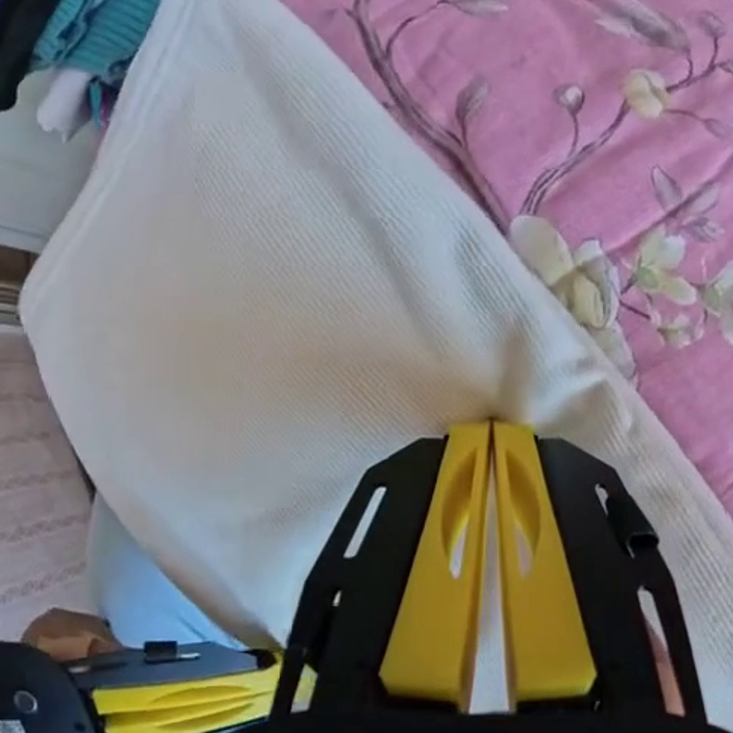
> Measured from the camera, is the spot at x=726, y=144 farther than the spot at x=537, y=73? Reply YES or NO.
NO.
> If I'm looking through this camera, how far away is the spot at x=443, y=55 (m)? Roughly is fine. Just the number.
0.22
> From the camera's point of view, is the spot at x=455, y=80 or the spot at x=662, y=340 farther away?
spot at x=455, y=80
